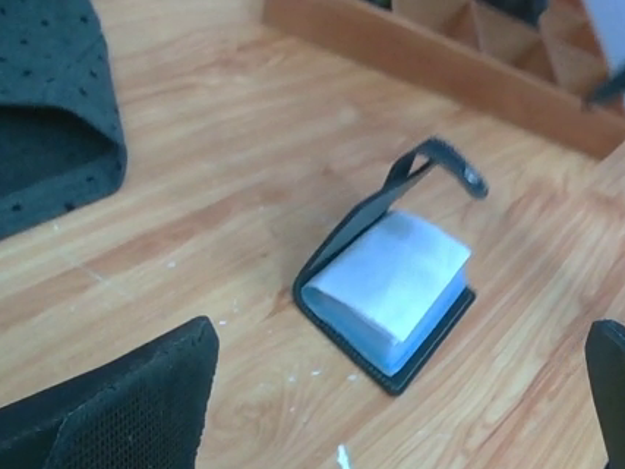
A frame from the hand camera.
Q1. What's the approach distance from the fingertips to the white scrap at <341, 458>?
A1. 4.1 centimeters

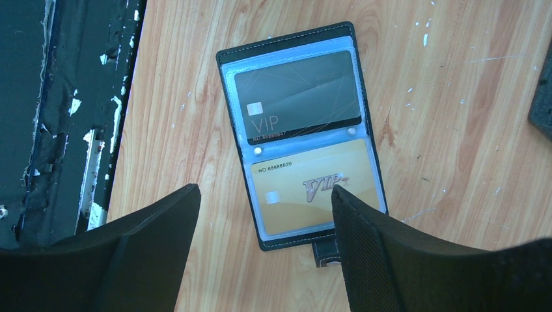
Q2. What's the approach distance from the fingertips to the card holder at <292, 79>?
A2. 9.1 centimeters

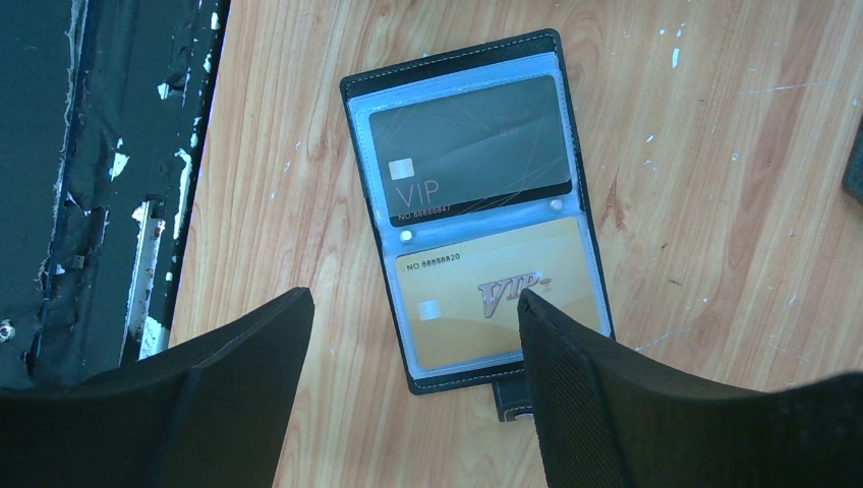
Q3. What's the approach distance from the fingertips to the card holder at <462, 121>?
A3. 8.8 centimeters

